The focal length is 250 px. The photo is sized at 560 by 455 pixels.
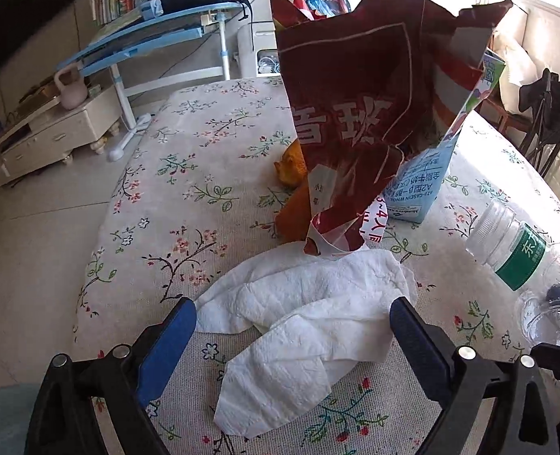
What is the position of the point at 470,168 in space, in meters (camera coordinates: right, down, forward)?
(0.194, -0.062, 0.197)

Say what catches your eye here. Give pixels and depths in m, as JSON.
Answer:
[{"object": "counter", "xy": [195, 210], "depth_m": 0.167}, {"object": "crumpled tissue", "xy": [304, 332], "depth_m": 0.101}]

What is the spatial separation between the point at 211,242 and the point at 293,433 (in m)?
0.116

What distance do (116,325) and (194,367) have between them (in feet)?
0.179

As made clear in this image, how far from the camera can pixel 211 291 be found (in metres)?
0.129

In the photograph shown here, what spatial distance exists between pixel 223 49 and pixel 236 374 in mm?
1159

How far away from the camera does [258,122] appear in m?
0.243

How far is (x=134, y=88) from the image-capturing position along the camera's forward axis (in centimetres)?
98.0

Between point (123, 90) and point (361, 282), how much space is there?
55.47 inches

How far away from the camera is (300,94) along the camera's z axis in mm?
91

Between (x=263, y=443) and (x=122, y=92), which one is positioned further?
(x=122, y=92)

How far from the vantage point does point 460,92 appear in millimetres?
48

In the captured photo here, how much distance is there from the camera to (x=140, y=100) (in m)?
1.148

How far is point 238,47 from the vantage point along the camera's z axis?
858 mm

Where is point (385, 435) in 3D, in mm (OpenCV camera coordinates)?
(47, 95, 76)

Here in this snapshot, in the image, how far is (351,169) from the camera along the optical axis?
0.311ft

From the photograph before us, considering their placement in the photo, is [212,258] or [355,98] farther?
[212,258]

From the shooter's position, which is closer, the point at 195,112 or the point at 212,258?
the point at 212,258
